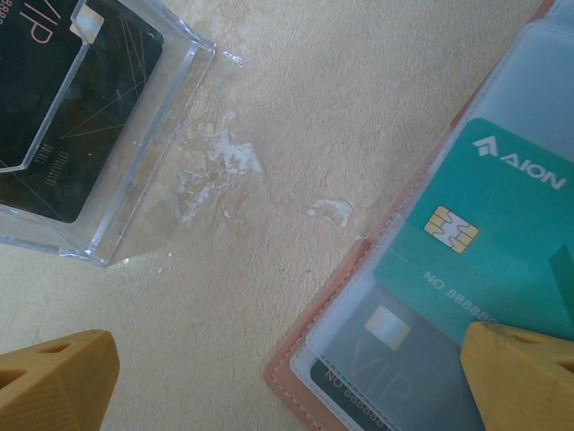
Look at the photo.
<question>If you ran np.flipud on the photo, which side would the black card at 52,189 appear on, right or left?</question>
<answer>left</answer>
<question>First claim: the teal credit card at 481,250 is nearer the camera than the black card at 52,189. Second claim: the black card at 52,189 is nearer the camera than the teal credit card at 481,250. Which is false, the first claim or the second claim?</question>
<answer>the second claim</answer>
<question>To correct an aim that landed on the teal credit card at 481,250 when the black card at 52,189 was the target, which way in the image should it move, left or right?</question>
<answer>left</answer>
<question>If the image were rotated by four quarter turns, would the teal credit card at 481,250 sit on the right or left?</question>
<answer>right</answer>
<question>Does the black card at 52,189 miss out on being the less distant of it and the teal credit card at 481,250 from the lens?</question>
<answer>yes</answer>
